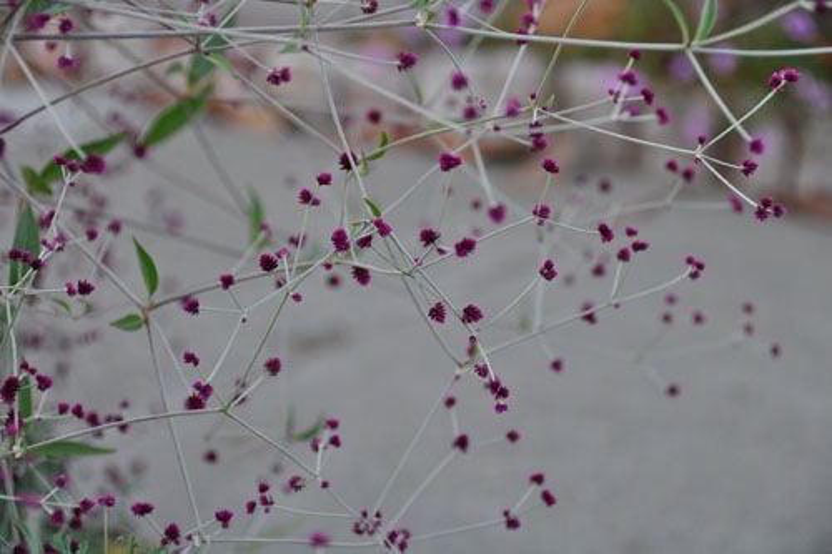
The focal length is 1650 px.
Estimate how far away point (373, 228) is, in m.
0.86
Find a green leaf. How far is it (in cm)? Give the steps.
Location: (69, 450)
Endpoints: (27, 450), (113, 450)
Apparent size = 113 - 27 = 86 px
Actual size ≈ 4.9 cm
Depth = focal length · actual size / apparent size = 1650 · 4.9 / 86 = 94.0 cm
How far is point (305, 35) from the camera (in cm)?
88.7
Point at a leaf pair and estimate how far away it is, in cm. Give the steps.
Location: (148, 283)
Endpoints: (130, 330), (147, 252)
Apparent size = √((147 - 130)² + (330 - 252)²) = 80 px
Actual size ≈ 4.6 cm
Depth = focal length · actual size / apparent size = 1650 · 4.6 / 80 = 94.9 cm
